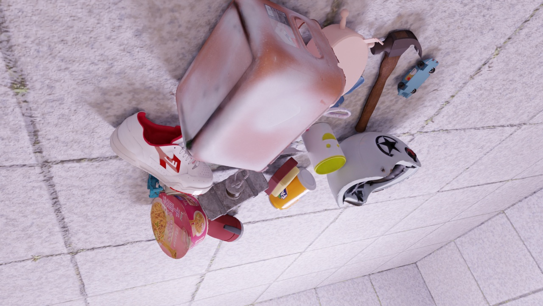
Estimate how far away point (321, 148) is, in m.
0.94
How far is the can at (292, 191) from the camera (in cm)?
117.0
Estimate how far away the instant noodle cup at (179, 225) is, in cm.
104.5
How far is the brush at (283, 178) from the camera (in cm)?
106.1
